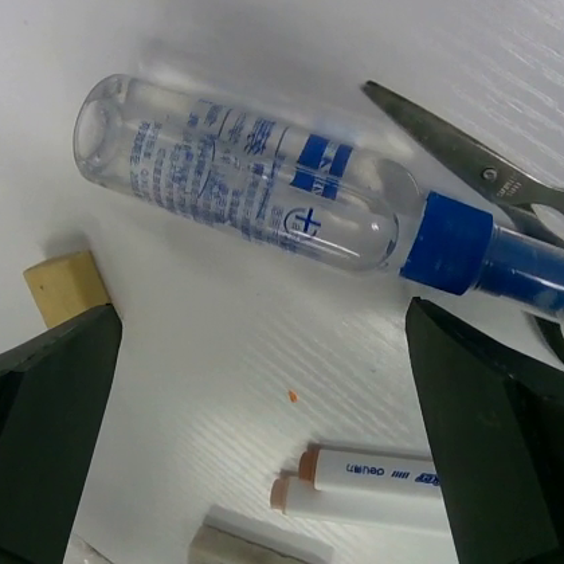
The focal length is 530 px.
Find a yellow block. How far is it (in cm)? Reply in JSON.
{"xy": [67, 288], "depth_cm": 17.7}
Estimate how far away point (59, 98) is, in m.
0.167
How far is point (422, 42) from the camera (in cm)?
13.1
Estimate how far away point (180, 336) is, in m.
0.185
